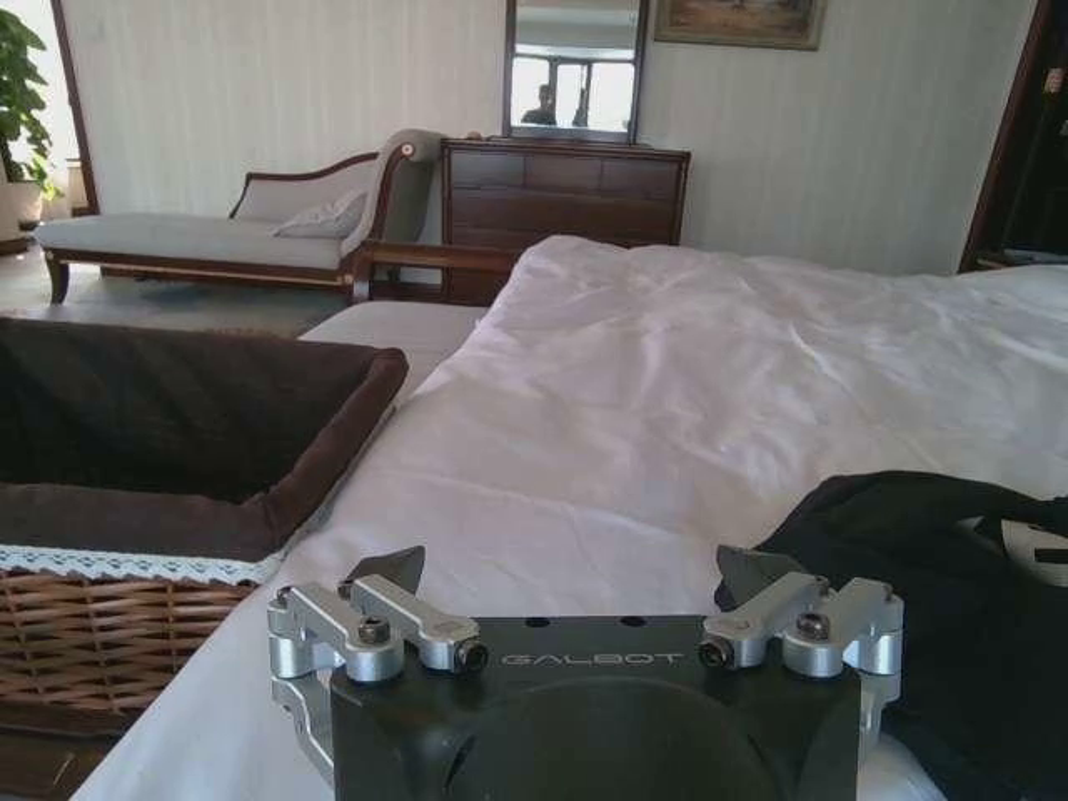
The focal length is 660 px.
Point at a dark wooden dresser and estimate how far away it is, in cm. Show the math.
Location: (513, 192)
Edge pixels: (444, 194), (683, 194)
Apparent span = 683 - 444 = 239 px
True span ≈ 108.7 cm
Depth = focal length × true span / apparent span = 660 × 108.7 / 239 = 300.2 cm
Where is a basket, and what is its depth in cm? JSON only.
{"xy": [87, 643], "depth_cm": 37.6}
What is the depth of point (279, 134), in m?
3.401
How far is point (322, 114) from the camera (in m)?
3.354
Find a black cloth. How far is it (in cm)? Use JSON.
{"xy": [980, 713], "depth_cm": 28.7}
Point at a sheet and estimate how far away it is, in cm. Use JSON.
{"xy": [643, 404], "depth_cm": 63.7}
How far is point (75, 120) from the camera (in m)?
3.447
